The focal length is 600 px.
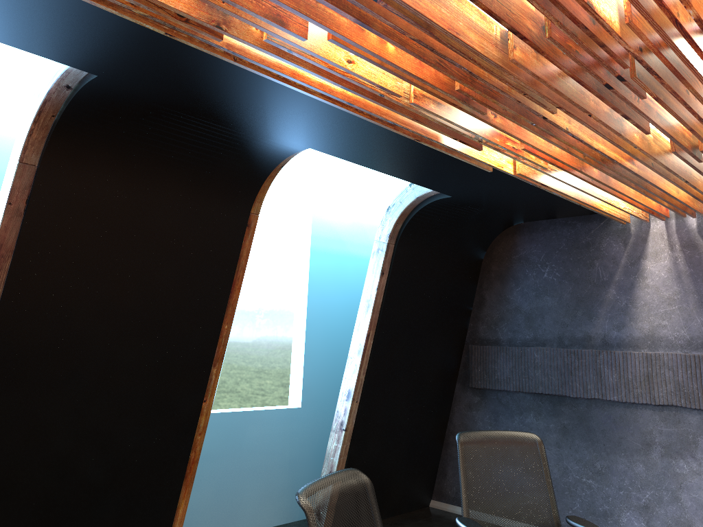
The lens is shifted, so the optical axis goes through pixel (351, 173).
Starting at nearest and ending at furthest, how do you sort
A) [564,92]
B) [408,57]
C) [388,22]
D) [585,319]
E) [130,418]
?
1. [388,22]
2. [408,57]
3. [564,92]
4. [130,418]
5. [585,319]

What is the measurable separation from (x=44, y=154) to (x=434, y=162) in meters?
2.60

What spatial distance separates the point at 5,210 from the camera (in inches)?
136

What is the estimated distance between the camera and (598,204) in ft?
17.1

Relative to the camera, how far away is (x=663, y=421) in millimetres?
5282

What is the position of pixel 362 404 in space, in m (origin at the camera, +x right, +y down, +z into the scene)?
(0.11, 2.19, 5.71)

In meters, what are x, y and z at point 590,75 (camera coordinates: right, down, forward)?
(1.12, -0.46, 2.83)

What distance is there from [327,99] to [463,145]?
1.16 m

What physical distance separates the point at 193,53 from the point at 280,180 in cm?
362

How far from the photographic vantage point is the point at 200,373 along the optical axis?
4.44 meters

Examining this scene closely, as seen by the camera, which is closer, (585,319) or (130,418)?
(130,418)

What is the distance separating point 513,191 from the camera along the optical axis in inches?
206

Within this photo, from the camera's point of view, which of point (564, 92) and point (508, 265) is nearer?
point (564, 92)

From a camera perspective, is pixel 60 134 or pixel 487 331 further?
pixel 487 331

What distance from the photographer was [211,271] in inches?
174

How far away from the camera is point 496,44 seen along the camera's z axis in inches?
104

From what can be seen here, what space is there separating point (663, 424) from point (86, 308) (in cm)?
484

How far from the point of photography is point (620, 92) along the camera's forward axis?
113 inches

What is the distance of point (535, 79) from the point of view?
2880mm

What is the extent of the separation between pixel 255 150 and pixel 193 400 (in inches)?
74.7

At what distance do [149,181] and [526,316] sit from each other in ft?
13.9

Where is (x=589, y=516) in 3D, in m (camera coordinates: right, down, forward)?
(2.18, 3.15, 5.52)

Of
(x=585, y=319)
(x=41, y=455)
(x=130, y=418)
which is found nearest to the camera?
(x=41, y=455)
